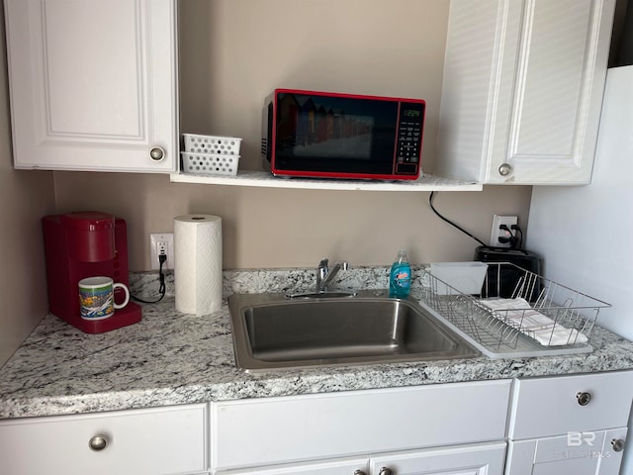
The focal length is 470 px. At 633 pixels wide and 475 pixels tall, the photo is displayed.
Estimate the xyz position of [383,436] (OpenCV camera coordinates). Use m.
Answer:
(0.17, 0.50, 1.17)

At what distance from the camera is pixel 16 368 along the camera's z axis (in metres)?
1.08

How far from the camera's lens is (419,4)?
1566 mm

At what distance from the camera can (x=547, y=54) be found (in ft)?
4.45

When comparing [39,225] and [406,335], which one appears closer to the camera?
[39,225]

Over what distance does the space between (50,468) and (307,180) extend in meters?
0.92

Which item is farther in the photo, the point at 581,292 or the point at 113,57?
the point at 581,292

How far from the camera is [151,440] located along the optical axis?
3.43 ft

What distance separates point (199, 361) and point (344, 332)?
607mm

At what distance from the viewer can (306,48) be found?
4.99 feet

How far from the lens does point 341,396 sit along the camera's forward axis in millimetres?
1128

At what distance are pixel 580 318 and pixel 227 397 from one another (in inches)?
44.7

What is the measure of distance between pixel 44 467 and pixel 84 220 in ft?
1.91

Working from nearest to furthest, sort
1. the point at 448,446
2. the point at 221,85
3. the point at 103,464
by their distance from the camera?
the point at 103,464 < the point at 448,446 < the point at 221,85

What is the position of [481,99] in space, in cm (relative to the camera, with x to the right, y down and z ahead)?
(49, -41, 141)

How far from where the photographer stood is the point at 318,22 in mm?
1512

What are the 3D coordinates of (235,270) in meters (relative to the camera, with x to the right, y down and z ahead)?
(-0.27, 0.11, 1.60)

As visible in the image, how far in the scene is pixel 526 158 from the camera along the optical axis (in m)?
1.42

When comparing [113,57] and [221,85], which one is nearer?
[113,57]

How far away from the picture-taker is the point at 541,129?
140 cm

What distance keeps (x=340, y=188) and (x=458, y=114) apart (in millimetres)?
522

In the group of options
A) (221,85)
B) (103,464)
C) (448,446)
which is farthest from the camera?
(221,85)

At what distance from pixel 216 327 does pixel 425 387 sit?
602 millimetres
